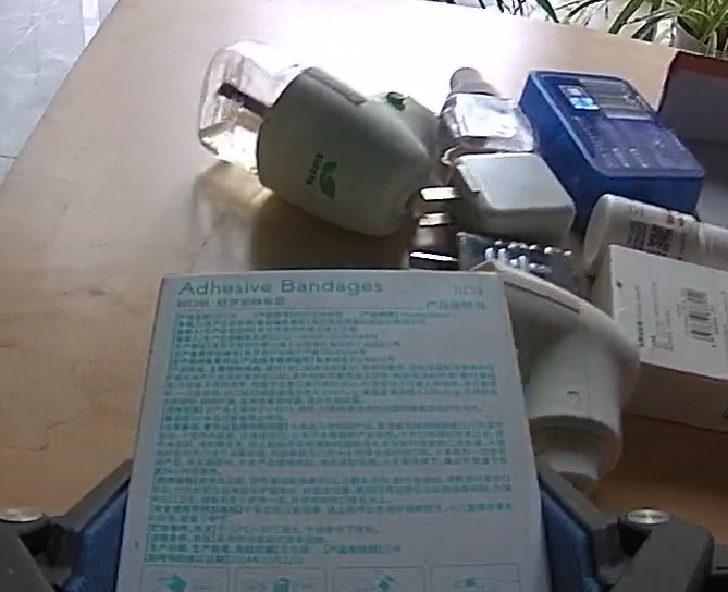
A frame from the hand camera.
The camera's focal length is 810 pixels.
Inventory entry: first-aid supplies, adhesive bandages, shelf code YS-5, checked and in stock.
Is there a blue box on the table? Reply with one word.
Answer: Yes
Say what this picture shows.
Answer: A box of adhesive bandages is held up close to the camera by a gripper, above a wooden table with several small household items on it.
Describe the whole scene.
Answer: A pale box printed with teal text sits between dark gripper jaws in the foreground. Behind it, on a light wooden table, are white plug-in devices, one with a clear bottle attached, along with a blue box, a white box with a barcode and a white container. Green plant leaves show at the top right, and a pale floor is visible at the top left.
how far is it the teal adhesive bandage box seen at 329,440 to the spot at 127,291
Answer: approximately 156 millimetres
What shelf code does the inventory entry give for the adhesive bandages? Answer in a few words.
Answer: Shelf code YS-5
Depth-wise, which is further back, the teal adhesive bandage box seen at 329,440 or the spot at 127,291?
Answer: the spot at 127,291
